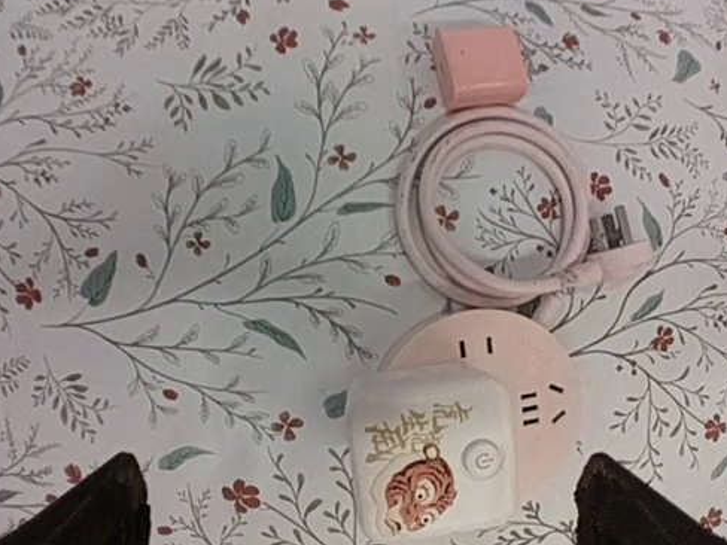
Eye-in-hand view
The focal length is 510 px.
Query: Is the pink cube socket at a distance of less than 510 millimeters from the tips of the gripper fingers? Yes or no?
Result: yes
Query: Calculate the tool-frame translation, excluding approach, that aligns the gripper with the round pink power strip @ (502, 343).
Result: right: 64 millimeters and down: 53 millimeters
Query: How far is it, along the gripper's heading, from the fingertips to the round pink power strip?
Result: 118 millimeters
